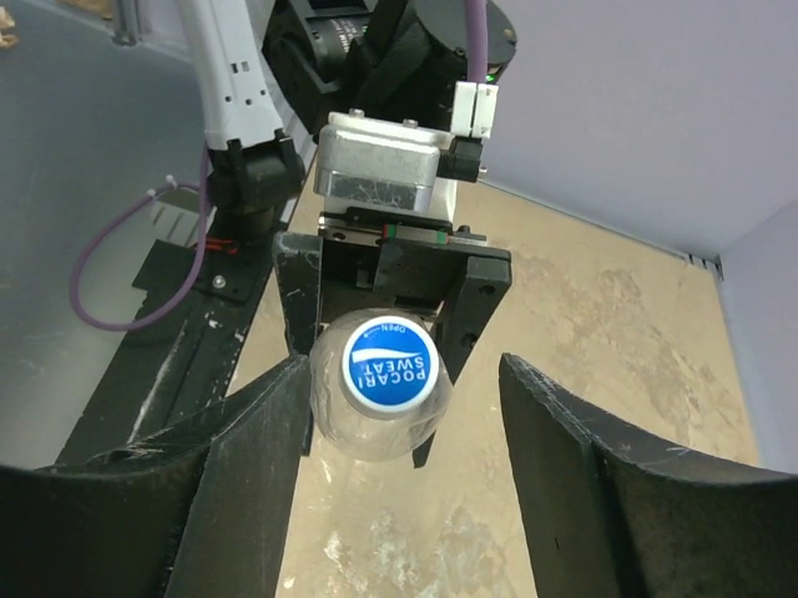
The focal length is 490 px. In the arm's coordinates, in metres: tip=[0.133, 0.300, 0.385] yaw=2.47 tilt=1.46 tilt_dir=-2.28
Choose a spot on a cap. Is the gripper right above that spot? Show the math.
Cap: at (389, 360)
Spot straight below the gripper: (404, 365)
Offset right in the picture ≈ -0.006 m
Offset up in the picture ≈ -0.001 m
Picture right, in the arm's axes = (cos(yaw), sin(yaw)) = (cos(2.47), sin(2.47)) = (-0.783, 0.622)
Picture up, in the arm's axes = (-sin(yaw), cos(yaw)) = (-0.622, -0.783)
Move = offset right × picture right + offset up × picture up = -0.006 × (-0.783, 0.622) + (-0.001) × (-0.622, -0.783) = (0.005, -0.003) m
New position = tip + move = (0.133, 0.300) + (0.005, -0.003) = (0.138, 0.297) m
Length of the move = √(0.005² + (-0.003)²) = 0.006 m
Lined up (within 0.02 m)? 0.006 < 0.02, so yes
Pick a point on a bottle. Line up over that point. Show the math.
Bottle: at (380, 393)
Spot straight below the gripper: (404, 365)
Offset right in the picture ≈ -0.007 m
Offset up in the picture ≈ -0.009 m
Picture right, in the arm's axes = (cos(yaw), sin(yaw)) = (cos(2.47), sin(2.47)) = (-0.783, 0.622)
Picture up, in the arm's axes = (-sin(yaw), cos(yaw)) = (-0.622, -0.783)
Move = offset right × picture right + offset up × picture up = -0.007 × (-0.783, 0.622) + (-0.009) × (-0.622, -0.783) = (0.011, 0.003) m
New position = tip + move = (0.133, 0.300) + (0.011, 0.003) = (0.144, 0.303) m
Length of the move = √(0.011² + 0.003²) = 0.011 m
Lined up before moving (within 0.02 m)? 0.011 < 0.02, so yes
